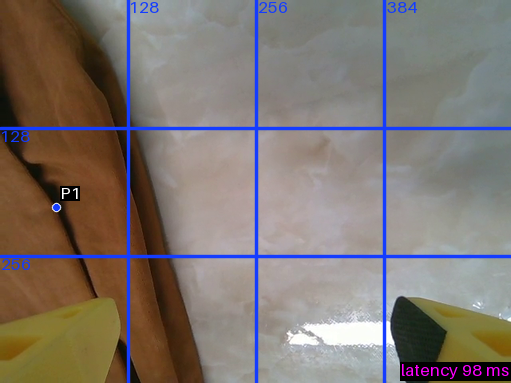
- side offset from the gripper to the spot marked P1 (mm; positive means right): -112
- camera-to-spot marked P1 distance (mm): 175
